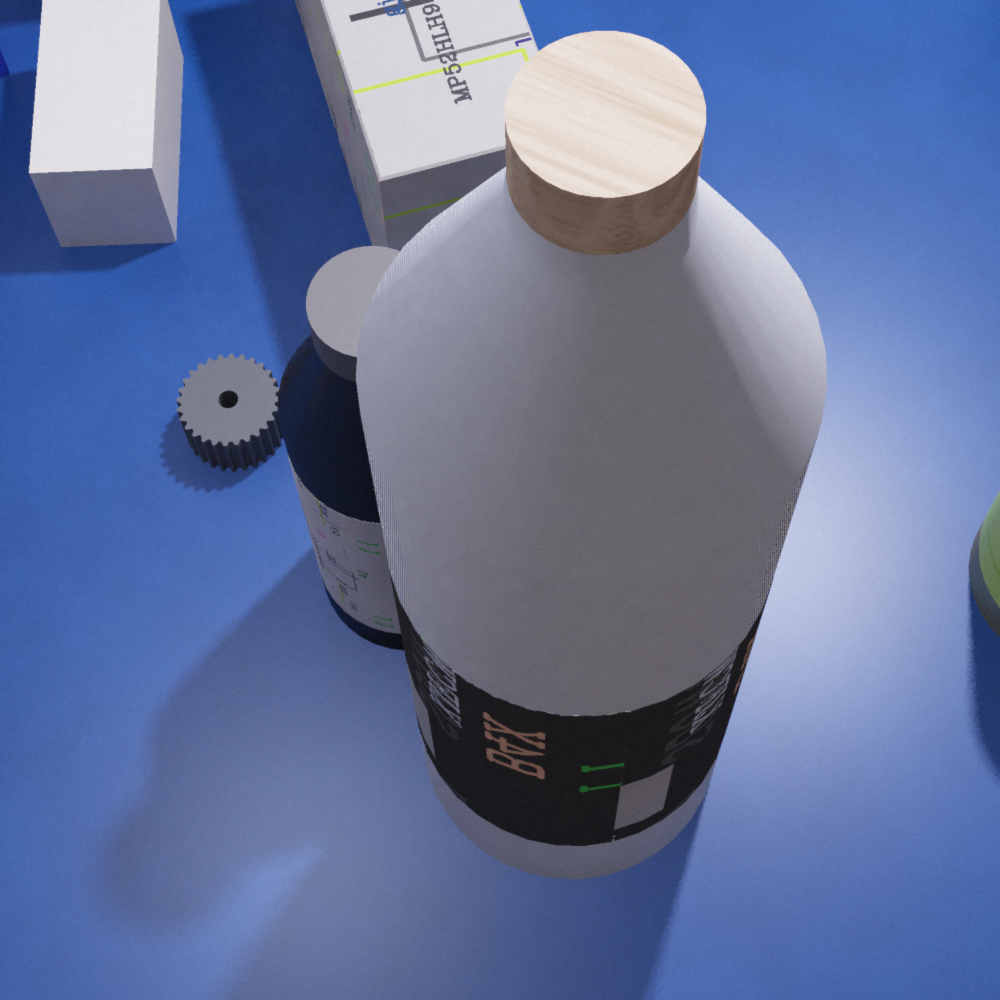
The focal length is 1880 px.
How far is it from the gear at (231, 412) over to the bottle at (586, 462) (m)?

0.289 m.

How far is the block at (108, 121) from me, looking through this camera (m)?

0.604 m.

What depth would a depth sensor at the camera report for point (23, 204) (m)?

0.643 m.

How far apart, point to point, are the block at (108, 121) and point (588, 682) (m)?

0.307 m.

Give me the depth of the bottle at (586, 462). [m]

0.317 m.

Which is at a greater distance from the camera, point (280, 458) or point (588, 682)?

Point (280, 458).

